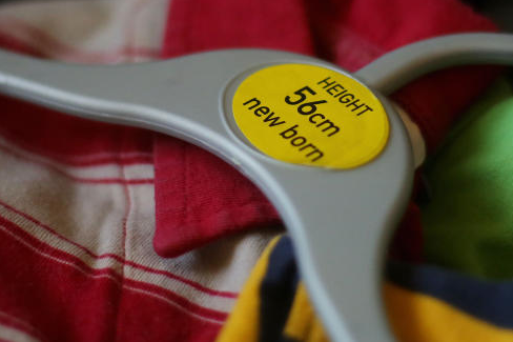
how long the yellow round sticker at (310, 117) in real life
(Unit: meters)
It comes to about 0.036 m.
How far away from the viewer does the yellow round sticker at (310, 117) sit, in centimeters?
It's 24.3 cm away.
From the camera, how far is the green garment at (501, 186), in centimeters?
Maybe 24.8 cm.
